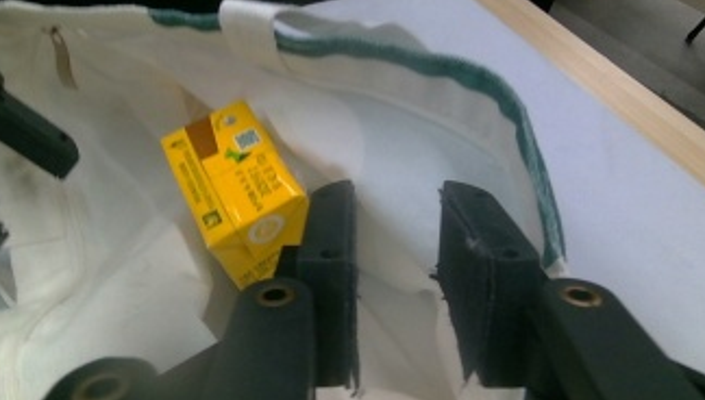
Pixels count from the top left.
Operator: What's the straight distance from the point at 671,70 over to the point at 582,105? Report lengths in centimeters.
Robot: 135.3
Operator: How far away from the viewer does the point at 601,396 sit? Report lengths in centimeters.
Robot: 5.1
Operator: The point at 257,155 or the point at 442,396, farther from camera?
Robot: point at 442,396
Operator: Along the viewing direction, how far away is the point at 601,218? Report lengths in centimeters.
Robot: 30.8
